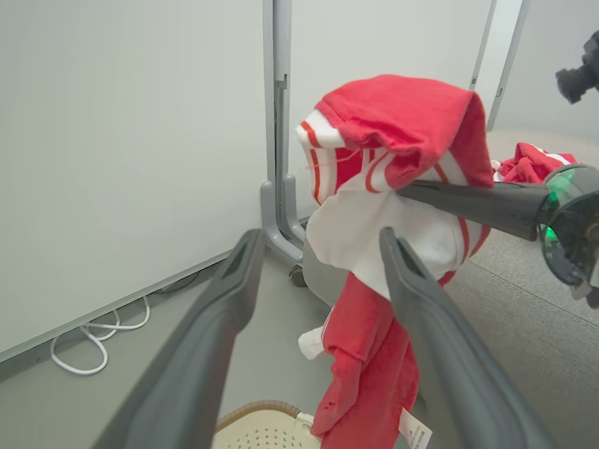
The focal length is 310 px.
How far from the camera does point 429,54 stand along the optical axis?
3.440 ft

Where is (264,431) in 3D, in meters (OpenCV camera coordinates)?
(-0.046, 0.278, 0.419)

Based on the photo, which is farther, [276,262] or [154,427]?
[276,262]

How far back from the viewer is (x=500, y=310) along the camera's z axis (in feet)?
1.108

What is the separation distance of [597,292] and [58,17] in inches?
25.55

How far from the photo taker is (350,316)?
20.0cm

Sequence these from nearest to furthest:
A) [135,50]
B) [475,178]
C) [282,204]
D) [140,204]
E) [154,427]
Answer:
[154,427] → [475,178] → [135,50] → [140,204] → [282,204]

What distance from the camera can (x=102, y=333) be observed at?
0.694m

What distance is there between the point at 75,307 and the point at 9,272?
134 millimetres

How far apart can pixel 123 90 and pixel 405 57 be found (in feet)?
2.799

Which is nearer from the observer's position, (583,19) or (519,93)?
(583,19)

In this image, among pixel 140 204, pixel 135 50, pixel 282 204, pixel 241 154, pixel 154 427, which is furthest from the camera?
pixel 282 204

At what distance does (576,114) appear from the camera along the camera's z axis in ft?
3.349

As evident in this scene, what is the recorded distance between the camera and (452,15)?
1.034 m

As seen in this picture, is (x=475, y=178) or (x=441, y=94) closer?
(x=441, y=94)

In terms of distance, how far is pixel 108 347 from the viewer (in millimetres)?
668

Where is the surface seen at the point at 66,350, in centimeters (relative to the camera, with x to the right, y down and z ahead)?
(-47.5, 25.7, 66.1)

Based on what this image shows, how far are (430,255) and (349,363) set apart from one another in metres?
0.092

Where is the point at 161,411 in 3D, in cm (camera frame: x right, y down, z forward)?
(-2.5, 3.4, 5.7)

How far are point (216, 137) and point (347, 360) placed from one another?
58.4 cm

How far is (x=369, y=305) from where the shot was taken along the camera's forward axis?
0.190 metres

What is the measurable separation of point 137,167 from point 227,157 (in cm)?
18.6

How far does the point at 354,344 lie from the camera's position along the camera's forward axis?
20.0cm
